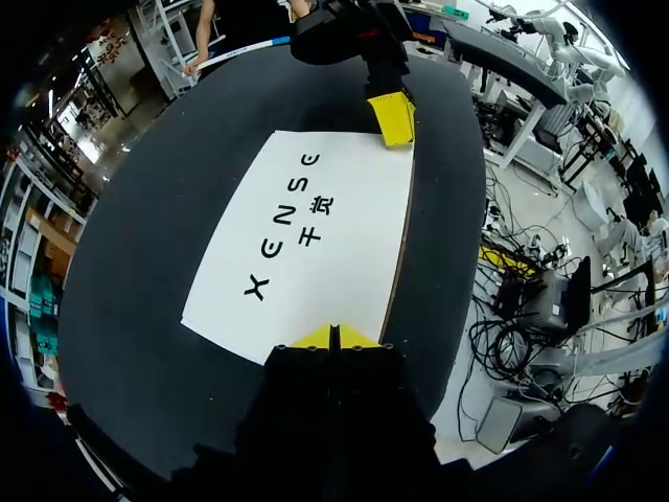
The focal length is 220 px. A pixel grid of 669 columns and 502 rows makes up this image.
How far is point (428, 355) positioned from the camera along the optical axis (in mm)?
151

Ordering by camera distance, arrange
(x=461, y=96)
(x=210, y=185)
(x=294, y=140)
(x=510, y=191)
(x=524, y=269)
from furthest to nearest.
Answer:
1. (x=510, y=191)
2. (x=524, y=269)
3. (x=461, y=96)
4. (x=210, y=185)
5. (x=294, y=140)

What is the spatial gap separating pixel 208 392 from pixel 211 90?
554 mm

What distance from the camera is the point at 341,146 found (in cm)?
17.2

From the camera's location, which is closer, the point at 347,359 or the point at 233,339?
the point at 347,359

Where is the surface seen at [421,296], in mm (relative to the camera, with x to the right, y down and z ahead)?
(71, 42, 170)

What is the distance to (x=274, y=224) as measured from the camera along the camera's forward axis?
142mm

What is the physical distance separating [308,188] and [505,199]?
4.730ft

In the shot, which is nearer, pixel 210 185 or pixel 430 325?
pixel 430 325

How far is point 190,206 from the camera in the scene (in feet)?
0.71

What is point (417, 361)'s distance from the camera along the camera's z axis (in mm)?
150

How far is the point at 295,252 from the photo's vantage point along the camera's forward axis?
133 millimetres

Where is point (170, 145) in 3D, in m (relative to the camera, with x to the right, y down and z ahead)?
(-0.290, -0.175, 0.276)

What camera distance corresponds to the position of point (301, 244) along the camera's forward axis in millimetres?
134

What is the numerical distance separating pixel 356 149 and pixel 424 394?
0.686ft

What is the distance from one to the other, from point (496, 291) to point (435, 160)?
86.5cm

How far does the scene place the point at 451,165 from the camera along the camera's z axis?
0.726 ft
